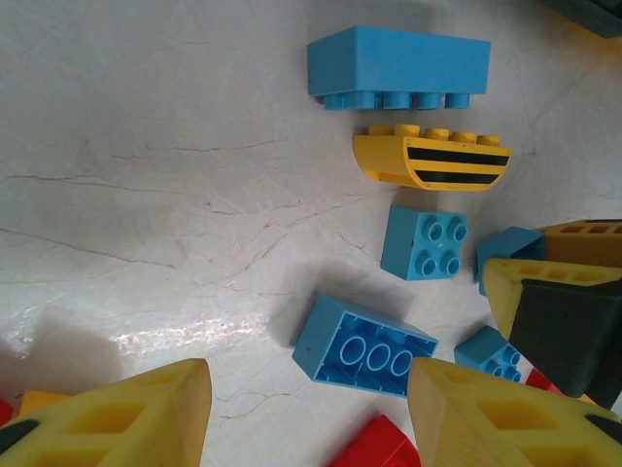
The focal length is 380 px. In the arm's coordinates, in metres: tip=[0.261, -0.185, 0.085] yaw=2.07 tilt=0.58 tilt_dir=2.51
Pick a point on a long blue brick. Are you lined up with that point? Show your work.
Long blue brick: at (399, 63)
Where the gripper would land: (220, 293)
Gap right in the image ~ 0.054 m
Gap up in the image ~ 0.082 m
Image right, in the arm's axes = (cos(yaw), sin(yaw)) = (cos(2.07), sin(2.07)) = (-0.479, 0.878)
Image up, in the arm's axes = (-sin(yaw), cos(yaw)) = (-0.878, -0.479)
Move = gap right * image right + gap up * image up = 0.054 * (-0.479, 0.878) + 0.082 * (-0.878, -0.479) = (-0.098, 0.008) m
New position = tip + move = (0.261, -0.185) + (-0.098, 0.008) = (0.163, -0.177) m
Distance to move = sqrt((-0.098)**2 + 0.008**2) = 0.098 m
Lined up (within 0.02 m)? 0.098 >= 0.02, so no
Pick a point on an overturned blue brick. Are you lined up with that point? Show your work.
Overturned blue brick: at (364, 346)
Where the gripper would land: (220, 293)
Gap right in the image ~ 0.054 m
Gap up in the image ~ -0.028 m
Image right, in the arm's axes = (cos(yaw), sin(yaw)) = (cos(2.07), sin(2.07)) = (-0.479, 0.878)
Image up, in the arm's axes = (-sin(yaw), cos(yaw)) = (-0.878, -0.479)
Move = gap right * image right + gap up * image up = 0.054 * (-0.479, 0.878) + (-0.028) * (-0.878, -0.479) = (-0.001, 0.061) m
New position = tip + move = (0.261, -0.185) + (-0.001, 0.061) = (0.260, -0.124) m
Distance to move = sqrt((-0.001)**2 + 0.061**2) = 0.061 m
Lined up (within 0.02 m)? 0.061 >= 0.02, so no
